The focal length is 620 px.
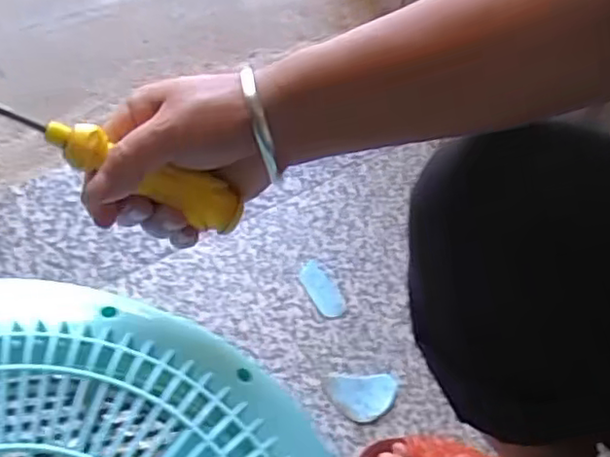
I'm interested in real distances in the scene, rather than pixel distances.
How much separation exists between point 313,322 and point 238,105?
1.490 feet

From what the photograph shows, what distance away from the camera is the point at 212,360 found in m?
0.347

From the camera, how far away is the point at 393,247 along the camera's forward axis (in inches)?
31.28

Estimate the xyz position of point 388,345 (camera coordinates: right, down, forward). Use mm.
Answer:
(96, 135, 717)

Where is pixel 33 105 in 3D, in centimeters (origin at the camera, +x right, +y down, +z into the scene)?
(-37.3, -16.9, 84.5)

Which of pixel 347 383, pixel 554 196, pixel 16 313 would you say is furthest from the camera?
pixel 347 383

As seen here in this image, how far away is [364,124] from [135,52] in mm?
724

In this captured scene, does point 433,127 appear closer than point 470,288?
Yes

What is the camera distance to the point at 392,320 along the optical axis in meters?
0.735

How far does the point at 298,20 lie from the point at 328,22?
0.168ft

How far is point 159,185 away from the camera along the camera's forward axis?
0.323 meters

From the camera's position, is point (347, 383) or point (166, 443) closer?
point (166, 443)

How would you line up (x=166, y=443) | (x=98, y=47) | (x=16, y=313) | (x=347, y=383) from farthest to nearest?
(x=98, y=47)
(x=347, y=383)
(x=16, y=313)
(x=166, y=443)

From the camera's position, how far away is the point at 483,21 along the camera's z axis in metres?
0.323

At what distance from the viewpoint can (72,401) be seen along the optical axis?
259mm

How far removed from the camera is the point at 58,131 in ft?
1.015

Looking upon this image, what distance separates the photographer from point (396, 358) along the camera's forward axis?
707 mm

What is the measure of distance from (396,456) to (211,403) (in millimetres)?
409

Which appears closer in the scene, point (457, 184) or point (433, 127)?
point (433, 127)

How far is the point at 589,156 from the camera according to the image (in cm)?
40.6

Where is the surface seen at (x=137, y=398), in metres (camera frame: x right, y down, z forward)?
(-0.072, 0.073, 0.264)

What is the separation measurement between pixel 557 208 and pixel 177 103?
0.857ft

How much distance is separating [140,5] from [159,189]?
0.820 m
